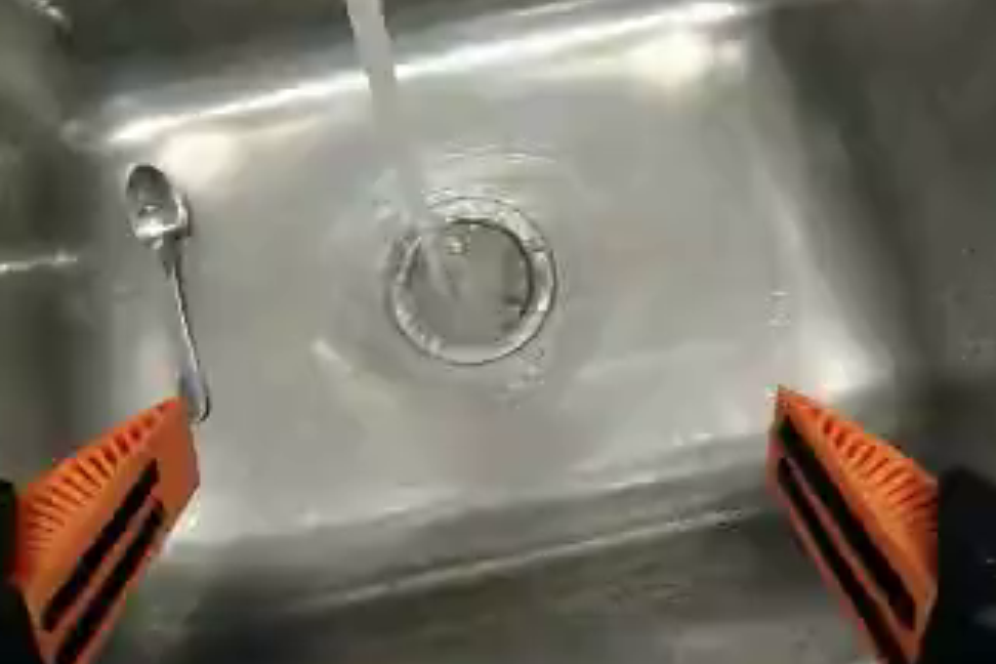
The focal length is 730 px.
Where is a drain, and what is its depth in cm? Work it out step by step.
Position in the image: (478, 305)
Opposite edges: (412, 341), (530, 224)
Apparent size = sqrt((530 - 412)^2 + (341 - 224)^2) = 166 px
True size ≈ 11.2 cm
Depth = focal length * true size / apparent size = 730 * 11.2 / 166 = 49.3 cm
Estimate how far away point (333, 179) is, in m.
0.509
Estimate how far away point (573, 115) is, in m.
0.509
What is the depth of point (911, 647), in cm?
12.1
